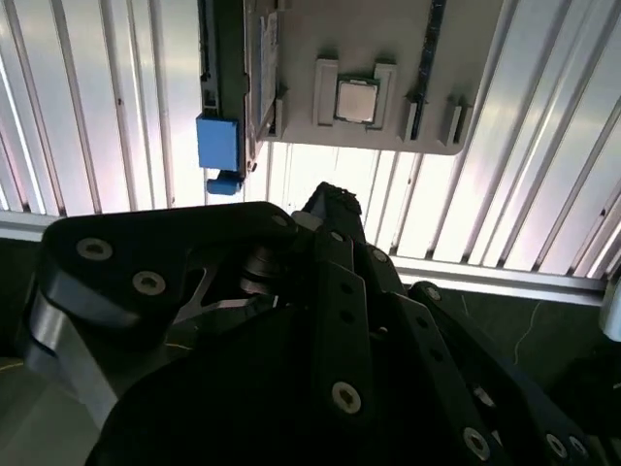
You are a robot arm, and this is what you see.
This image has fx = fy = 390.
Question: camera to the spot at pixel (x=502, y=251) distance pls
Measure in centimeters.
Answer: Estimated at 41.6 cm.

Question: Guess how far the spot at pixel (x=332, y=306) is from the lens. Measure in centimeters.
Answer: 8.4 cm.

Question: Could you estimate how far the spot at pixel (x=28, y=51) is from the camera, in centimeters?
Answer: I'd say 32.9 cm.

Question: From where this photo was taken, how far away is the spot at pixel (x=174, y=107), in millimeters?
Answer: 349 mm or so.

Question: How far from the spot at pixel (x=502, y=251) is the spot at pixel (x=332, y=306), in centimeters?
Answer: They're about 39.0 cm apart.

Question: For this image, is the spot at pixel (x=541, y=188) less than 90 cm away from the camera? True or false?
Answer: true

